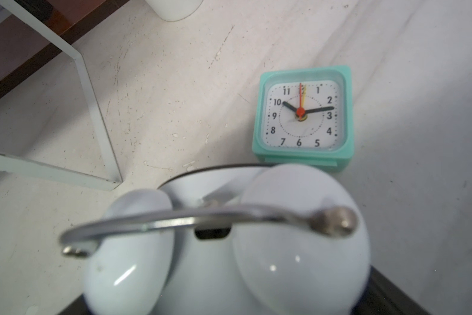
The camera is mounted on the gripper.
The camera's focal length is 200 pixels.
1. gripper has to go right for the mint green square alarm clock at pixel (x=303, y=123)? Answer yes or no.
yes
2. Estimate how far from the lens the mint green square alarm clock at pixel (x=303, y=123) is. Answer in m. Digits only.
0.132
3. How much up-down offset separates the mint green square alarm clock at pixel (x=303, y=123) from the TCP's approach line in the tool frame, in m? Digits only. Use signs: + is up.
0.041
